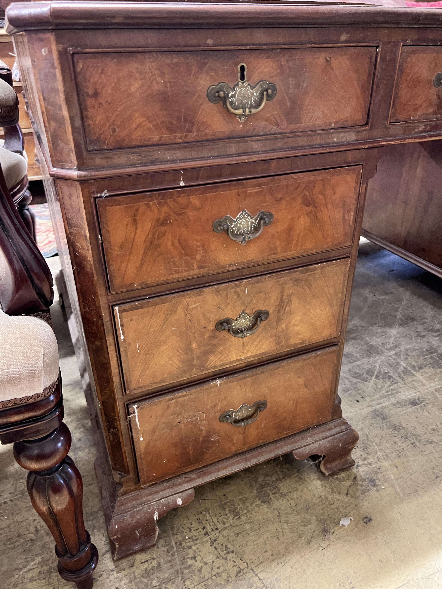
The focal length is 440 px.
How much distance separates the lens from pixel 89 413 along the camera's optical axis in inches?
49.5

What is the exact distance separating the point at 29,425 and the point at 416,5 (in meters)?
1.47

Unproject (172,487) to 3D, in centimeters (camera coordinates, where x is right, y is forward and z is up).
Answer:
(-10, 94, -41)

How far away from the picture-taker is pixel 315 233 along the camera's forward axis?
81 centimetres

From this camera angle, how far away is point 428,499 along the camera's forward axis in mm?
1056

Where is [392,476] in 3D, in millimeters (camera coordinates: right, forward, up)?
(434, 1113, -461)

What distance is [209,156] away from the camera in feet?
2.15

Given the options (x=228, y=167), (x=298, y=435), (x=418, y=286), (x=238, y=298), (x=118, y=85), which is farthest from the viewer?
(x=418, y=286)

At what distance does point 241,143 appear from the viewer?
670mm

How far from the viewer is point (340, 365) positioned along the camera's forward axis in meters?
1.05

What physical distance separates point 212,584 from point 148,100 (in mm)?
907

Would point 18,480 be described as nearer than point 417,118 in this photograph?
No

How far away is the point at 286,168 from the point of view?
28.8 inches

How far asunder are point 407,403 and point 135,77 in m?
1.19

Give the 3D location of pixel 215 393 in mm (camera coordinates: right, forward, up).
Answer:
(-11, 895, -201)

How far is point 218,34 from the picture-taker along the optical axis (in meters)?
0.59

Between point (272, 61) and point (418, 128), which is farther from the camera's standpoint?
point (418, 128)

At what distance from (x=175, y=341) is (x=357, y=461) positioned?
0.67 m

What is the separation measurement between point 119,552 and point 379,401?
0.84m

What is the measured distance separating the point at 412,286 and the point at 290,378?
4.05ft

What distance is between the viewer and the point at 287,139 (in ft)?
2.29

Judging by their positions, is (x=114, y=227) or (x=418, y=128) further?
(x=418, y=128)

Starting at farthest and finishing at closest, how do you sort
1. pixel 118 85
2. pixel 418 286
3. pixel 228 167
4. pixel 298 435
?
pixel 418 286 → pixel 298 435 → pixel 228 167 → pixel 118 85
